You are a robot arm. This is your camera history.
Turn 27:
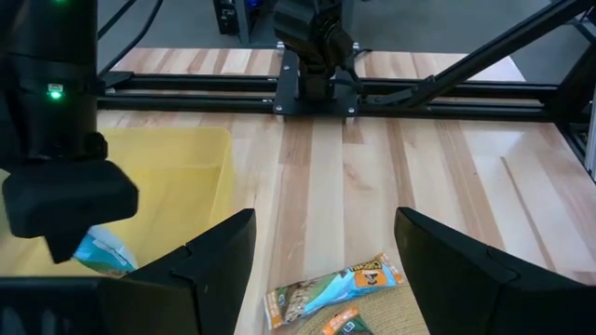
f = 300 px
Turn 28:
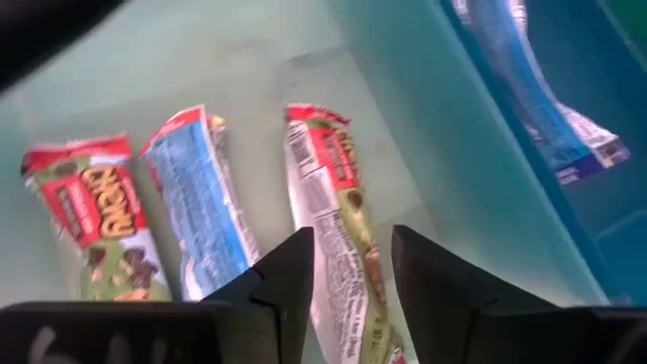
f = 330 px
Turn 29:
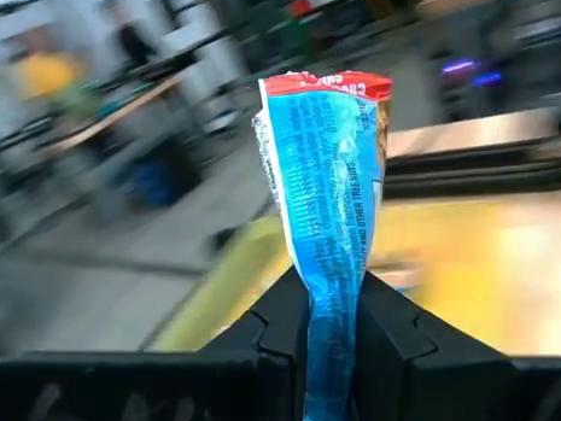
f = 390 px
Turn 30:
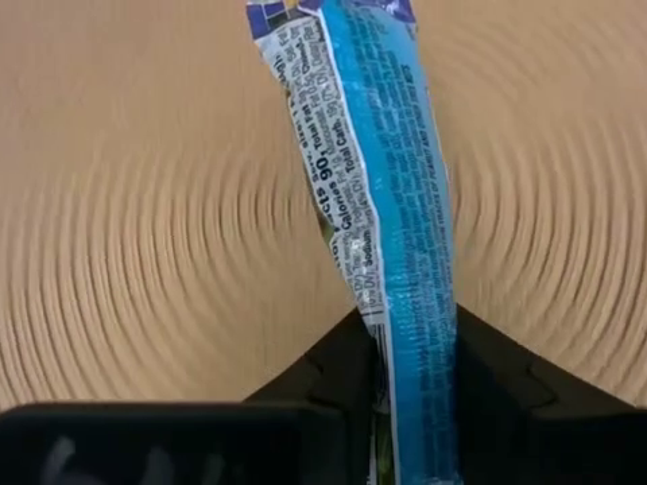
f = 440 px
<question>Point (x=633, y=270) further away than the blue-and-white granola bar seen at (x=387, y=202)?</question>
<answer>yes</answer>
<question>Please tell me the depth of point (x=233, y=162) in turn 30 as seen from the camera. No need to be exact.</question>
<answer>Approximately 6 in.</answer>
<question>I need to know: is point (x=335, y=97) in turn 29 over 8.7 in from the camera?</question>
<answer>no</answer>
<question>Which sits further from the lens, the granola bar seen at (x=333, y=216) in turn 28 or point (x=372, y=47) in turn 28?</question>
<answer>I think point (x=372, y=47) in turn 28.</answer>
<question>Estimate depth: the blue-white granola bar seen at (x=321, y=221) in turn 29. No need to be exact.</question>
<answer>Close to 3 in.</answer>
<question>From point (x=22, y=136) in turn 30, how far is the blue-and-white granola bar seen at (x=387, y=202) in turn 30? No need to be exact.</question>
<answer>Straight line: 5 in.</answer>
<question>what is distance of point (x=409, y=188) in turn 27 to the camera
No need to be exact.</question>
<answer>15 in from the camera.</answer>
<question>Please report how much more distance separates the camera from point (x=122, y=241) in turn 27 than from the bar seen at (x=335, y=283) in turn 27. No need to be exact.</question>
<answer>Roughly 2 in.</answer>
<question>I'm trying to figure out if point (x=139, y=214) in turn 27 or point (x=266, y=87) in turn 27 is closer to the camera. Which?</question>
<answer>Point (x=139, y=214) in turn 27 sits closer.</answer>
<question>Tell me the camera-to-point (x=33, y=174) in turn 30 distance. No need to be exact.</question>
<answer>Depth: 6 in.</answer>
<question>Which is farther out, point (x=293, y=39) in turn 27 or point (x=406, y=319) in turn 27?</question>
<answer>That's point (x=293, y=39) in turn 27.</answer>
